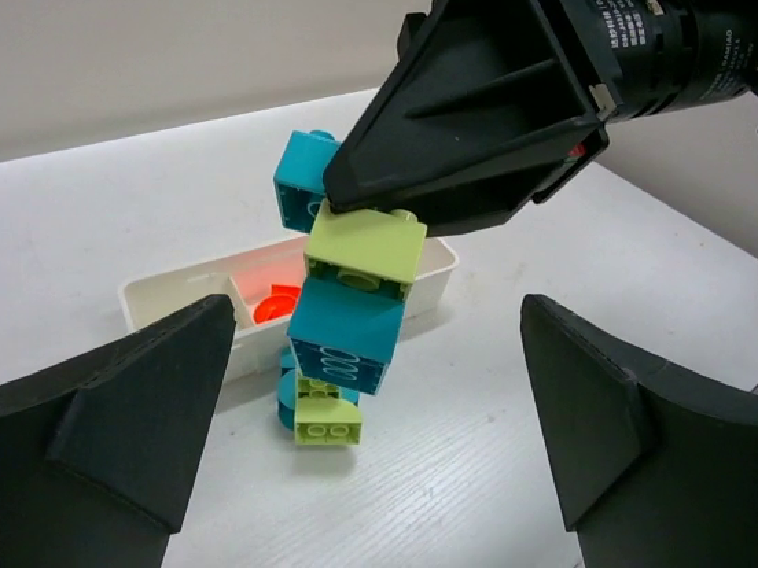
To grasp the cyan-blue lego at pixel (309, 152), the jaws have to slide left.
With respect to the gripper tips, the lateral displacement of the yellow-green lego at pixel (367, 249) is 5 millimetres to the left.
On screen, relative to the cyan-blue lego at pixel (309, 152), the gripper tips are lower.
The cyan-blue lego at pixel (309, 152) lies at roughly 162 millimetres from the camera.
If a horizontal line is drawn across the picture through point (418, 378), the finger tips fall above it.
